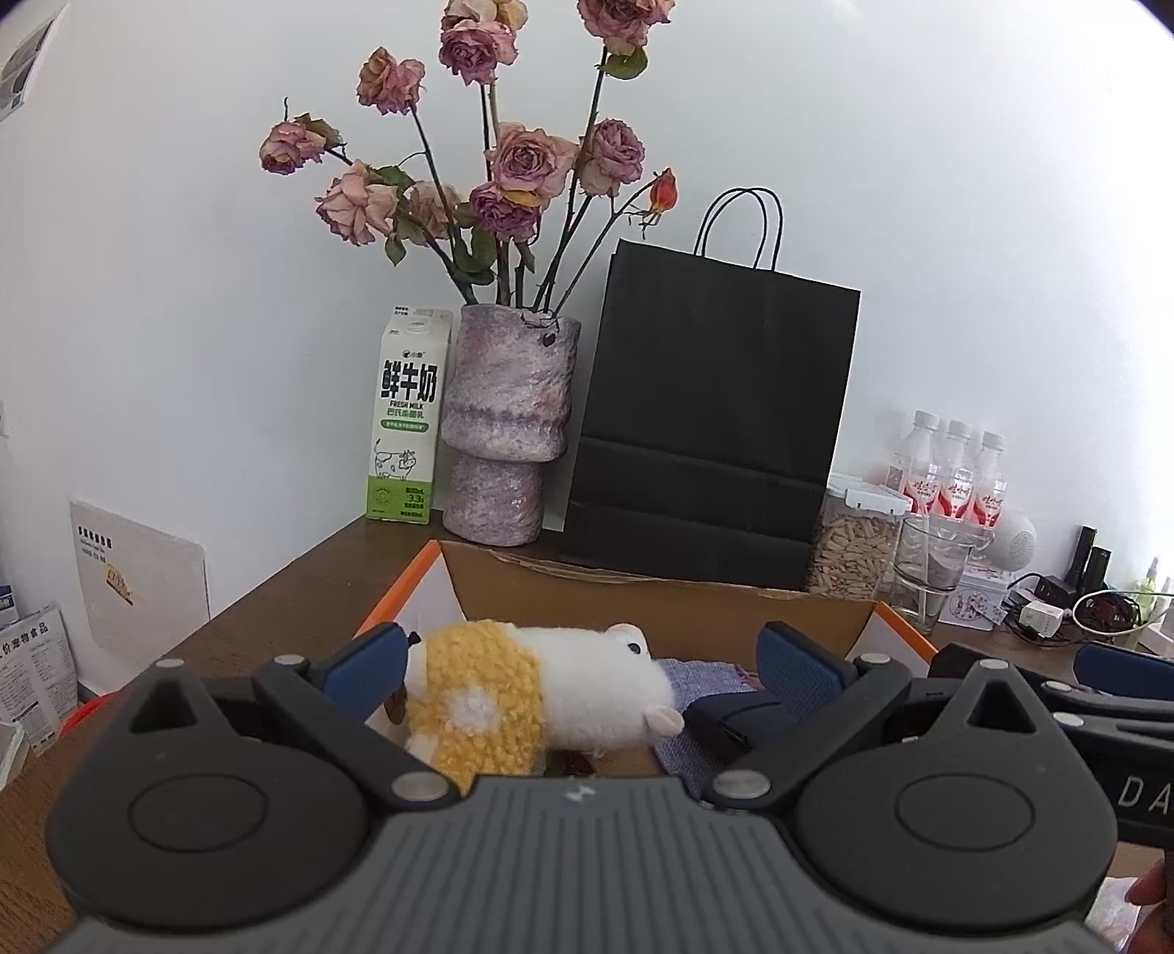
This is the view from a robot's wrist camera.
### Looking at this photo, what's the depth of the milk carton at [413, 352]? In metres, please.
Depth: 0.541 metres.

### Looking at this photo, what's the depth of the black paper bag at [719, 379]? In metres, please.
Depth: 0.515 metres.

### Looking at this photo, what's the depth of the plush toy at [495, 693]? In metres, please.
Depth: 0.199 metres.

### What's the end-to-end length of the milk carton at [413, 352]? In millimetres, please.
I'd guess 232 millimetres.

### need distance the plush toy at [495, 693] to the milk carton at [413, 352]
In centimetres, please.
~43.2 centimetres

